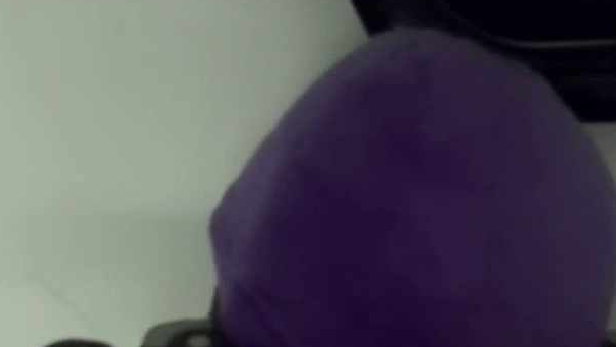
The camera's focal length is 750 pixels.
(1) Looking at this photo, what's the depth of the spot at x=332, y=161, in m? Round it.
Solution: The camera is 0.12 m from the spot at x=332, y=161.
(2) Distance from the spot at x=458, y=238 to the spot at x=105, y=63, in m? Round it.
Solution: It's about 0.10 m.
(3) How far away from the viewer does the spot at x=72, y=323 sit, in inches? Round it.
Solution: It's roughly 7 in from the lens.
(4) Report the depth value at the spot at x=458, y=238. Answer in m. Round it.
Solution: It's about 0.12 m away.
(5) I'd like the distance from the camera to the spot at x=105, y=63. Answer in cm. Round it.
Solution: I'd estimate 18 cm.
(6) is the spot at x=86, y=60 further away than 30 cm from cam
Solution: no
